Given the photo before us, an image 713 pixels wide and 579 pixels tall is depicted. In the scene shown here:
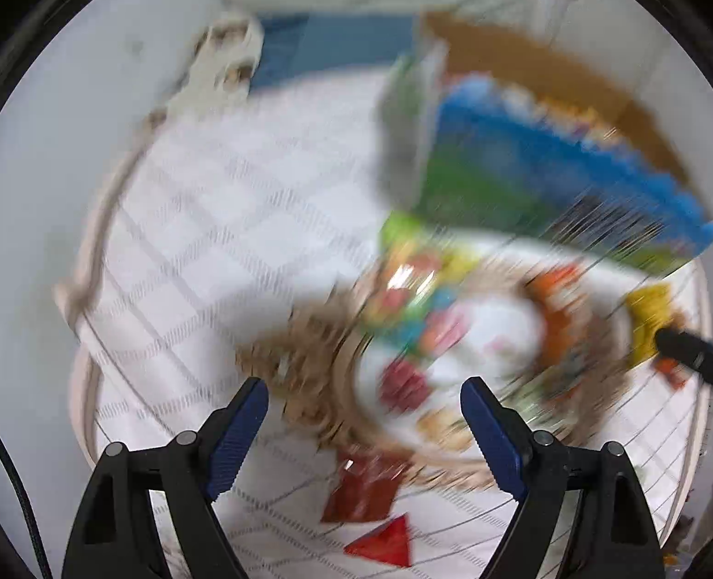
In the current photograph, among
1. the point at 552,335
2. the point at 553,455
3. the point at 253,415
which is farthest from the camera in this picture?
the point at 552,335

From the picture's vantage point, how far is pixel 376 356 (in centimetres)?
19.7

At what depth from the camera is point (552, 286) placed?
0.639 feet

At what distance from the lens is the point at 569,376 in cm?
18.2

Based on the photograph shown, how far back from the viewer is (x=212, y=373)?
19.9 centimetres

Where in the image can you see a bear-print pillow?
(222, 63)

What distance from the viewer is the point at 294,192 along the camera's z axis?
0.214 meters

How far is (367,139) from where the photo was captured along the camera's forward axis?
227 mm

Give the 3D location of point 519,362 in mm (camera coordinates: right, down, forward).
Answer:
(127, 56, 189)

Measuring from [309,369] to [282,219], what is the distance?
11.5 centimetres

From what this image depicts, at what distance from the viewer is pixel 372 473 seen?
0.611 feet

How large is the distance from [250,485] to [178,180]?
29.2 cm

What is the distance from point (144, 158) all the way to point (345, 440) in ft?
1.199

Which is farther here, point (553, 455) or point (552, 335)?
point (552, 335)

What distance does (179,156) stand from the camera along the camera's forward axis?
0.232m

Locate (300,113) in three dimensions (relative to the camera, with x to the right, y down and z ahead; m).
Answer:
(-0.057, -0.177, 0.240)

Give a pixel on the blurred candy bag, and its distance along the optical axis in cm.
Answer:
(416, 307), 19.8 cm

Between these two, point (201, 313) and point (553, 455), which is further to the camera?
point (201, 313)

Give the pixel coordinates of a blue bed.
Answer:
(332, 49)

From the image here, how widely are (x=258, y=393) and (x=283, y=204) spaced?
0.516 feet
